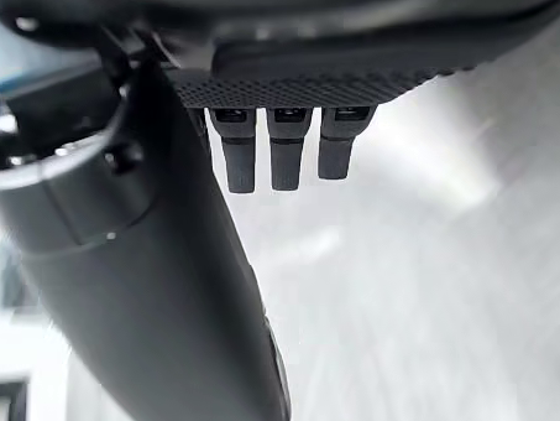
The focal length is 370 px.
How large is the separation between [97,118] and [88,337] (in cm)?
3.4

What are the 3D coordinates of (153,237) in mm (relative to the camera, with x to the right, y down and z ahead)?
(-18, 4, 54)

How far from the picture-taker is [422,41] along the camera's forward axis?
5.4 centimetres

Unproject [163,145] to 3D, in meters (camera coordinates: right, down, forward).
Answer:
(-0.017, -0.009, 0.054)

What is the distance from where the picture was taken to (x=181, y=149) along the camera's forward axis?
0.06 metres

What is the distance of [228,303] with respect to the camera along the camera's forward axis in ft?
0.22

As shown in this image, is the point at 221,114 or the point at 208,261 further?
the point at 221,114

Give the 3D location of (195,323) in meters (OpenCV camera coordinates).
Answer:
(-0.014, 0.019, 0.062)

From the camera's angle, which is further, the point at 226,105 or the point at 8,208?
the point at 226,105

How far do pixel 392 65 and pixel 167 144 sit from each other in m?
0.04

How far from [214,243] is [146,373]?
2.5 cm

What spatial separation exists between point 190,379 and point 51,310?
26 mm

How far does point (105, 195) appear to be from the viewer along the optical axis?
0.158 feet

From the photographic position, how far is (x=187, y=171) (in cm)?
5.8

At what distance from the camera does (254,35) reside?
0.05 metres

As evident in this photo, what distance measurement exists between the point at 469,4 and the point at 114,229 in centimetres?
5.7

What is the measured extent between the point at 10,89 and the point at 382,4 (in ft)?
0.16

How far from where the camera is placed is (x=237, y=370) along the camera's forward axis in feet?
0.23

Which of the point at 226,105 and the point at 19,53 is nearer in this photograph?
the point at 19,53

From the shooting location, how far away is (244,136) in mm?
126

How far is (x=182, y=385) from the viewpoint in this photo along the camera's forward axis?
2.60 inches
